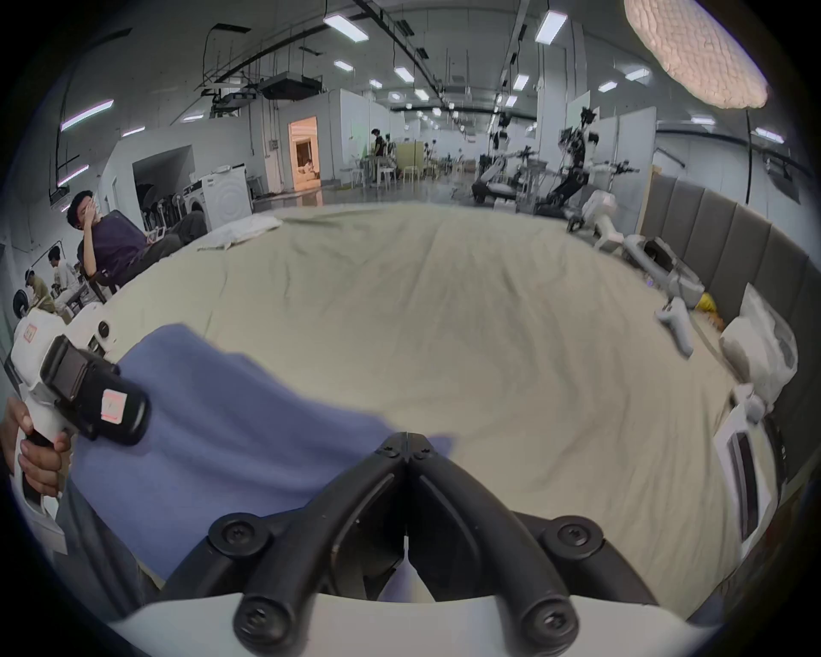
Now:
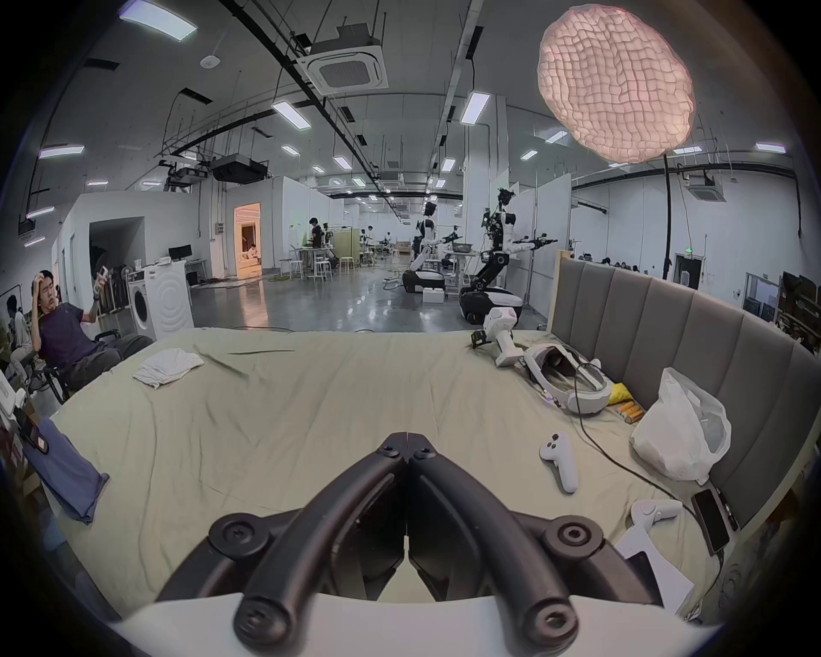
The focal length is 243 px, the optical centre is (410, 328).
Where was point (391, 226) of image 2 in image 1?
[456, 143]
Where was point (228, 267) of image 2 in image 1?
[285, 181]
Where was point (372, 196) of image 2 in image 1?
[436, 110]
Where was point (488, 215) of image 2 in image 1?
[569, 131]
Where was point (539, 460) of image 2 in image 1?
[654, 322]
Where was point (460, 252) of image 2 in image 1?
[535, 168]
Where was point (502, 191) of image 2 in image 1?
[584, 110]
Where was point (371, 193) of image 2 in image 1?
[434, 106]
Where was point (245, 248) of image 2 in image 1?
[301, 163]
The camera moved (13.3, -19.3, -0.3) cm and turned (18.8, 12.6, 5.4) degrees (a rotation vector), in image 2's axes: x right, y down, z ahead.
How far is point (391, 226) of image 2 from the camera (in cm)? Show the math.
Match in image 1: (456, 143)
Lens distortion: too large to triangulate
Depth by eye: about 667.1 cm
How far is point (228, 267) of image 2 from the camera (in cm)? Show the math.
Match in image 1: (285, 181)
Lens distortion: too large to triangulate
Depth by eye: about 584.6 cm
